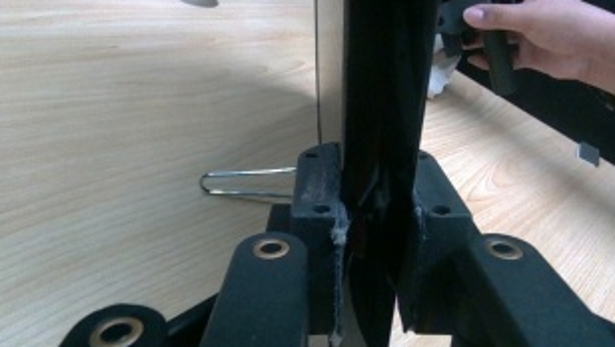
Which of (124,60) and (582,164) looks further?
(582,164)

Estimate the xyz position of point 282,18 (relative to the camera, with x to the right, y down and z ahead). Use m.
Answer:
(-0.030, -0.191, 0.534)

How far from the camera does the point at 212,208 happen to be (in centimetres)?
25.3

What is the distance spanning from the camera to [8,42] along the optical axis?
0.332m

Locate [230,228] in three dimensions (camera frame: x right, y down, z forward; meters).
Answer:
(-0.043, 0.031, 0.245)

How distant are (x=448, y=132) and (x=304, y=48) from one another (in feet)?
0.600

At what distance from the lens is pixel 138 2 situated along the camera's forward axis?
0.456 m

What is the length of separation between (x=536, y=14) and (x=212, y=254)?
341 millimetres

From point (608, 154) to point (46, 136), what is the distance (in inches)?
50.04

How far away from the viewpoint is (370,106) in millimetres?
73

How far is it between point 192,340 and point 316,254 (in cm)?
2.5

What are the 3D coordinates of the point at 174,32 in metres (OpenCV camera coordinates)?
(-0.128, -0.137, 0.422)

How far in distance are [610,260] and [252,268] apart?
350 millimetres

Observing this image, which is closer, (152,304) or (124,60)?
(152,304)

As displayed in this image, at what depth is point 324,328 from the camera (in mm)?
83

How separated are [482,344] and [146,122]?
277 mm

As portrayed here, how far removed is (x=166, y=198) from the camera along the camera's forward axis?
0.250 m

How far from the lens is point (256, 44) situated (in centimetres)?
45.2

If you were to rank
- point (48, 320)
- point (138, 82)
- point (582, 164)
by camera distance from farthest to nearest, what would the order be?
point (582, 164) > point (138, 82) > point (48, 320)

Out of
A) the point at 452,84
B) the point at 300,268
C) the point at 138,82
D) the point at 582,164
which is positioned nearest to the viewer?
the point at 300,268

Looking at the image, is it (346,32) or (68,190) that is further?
(68,190)

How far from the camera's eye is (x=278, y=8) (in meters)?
0.561

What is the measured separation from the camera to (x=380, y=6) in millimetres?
64
